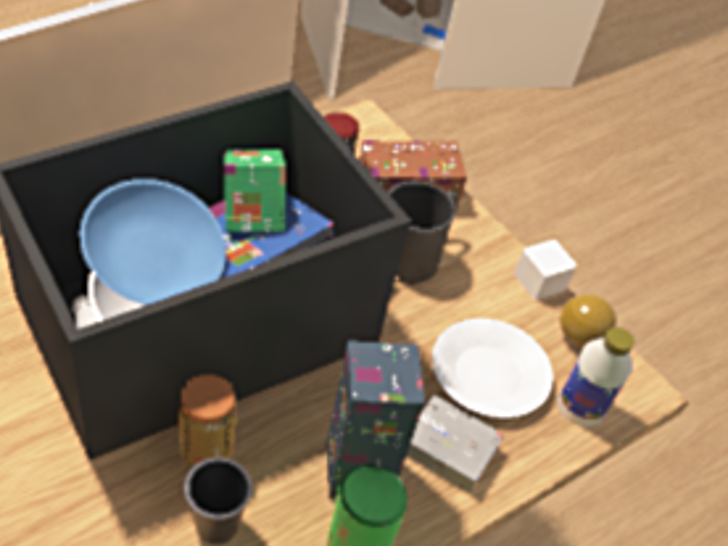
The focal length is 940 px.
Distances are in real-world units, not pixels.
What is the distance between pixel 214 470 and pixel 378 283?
11.01 inches

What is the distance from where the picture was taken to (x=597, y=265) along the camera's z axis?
2.446 meters

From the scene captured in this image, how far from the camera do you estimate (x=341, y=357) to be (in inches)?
45.17

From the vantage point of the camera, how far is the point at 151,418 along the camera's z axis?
1.015 m

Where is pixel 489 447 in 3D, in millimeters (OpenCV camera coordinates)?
(137, 194, 1067)

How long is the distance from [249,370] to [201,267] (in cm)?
12.9

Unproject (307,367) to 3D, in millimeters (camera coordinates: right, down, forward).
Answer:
(-68, 114, 1121)

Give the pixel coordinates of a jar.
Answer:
(207, 420)

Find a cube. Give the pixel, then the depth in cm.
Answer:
(544,270), 123.1 cm

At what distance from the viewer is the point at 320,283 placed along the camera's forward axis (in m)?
1.005

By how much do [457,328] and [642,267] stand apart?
4.595 ft

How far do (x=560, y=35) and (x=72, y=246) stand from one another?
6.522 feet

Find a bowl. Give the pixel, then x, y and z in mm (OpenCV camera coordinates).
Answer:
[151, 241], at (-236, -35, 1028)

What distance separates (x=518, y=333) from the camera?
119.6 centimetres

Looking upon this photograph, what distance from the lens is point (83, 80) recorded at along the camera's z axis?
1403 millimetres

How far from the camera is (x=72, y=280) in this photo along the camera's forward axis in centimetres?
116.2

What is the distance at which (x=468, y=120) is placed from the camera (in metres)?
2.763

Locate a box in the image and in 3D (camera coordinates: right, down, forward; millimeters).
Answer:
(254, 191), at (-123, -91, 1050)
